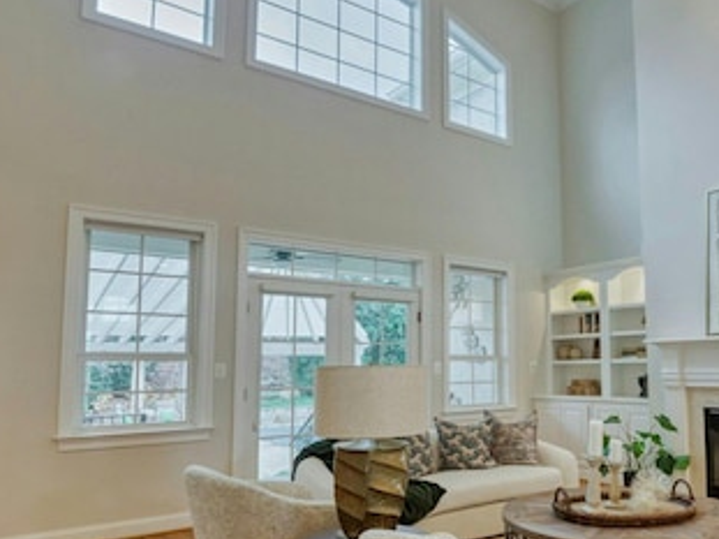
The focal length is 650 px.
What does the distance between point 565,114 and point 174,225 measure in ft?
15.8

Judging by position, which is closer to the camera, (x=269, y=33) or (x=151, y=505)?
(x=151, y=505)

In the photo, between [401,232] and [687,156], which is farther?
[401,232]

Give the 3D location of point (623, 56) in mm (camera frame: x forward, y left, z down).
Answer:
(6897, -2967, -2381)

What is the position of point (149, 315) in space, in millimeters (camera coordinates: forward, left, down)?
(5239, 1521, 357)

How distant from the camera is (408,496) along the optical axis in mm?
2879

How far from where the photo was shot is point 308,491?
3.39 m

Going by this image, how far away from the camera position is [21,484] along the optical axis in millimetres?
4651

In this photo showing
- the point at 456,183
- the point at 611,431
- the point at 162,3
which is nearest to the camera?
the point at 611,431

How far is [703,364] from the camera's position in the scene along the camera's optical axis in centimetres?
466

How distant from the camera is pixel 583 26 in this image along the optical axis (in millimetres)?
7517

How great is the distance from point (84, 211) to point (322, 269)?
6.25 ft

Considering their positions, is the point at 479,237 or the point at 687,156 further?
the point at 479,237

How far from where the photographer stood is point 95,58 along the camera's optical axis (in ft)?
17.0

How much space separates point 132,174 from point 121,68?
2.63 feet

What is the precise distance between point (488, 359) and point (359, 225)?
2.11 meters

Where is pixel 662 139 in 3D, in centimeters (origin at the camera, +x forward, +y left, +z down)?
(522, -261, -111)

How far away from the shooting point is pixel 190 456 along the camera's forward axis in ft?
17.0

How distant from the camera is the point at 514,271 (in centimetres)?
702

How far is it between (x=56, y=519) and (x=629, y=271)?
218 inches

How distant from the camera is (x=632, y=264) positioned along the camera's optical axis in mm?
6437

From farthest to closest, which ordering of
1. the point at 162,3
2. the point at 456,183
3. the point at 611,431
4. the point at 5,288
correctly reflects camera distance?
the point at 456,183
the point at 162,3
the point at 5,288
the point at 611,431

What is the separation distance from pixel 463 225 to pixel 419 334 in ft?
4.17
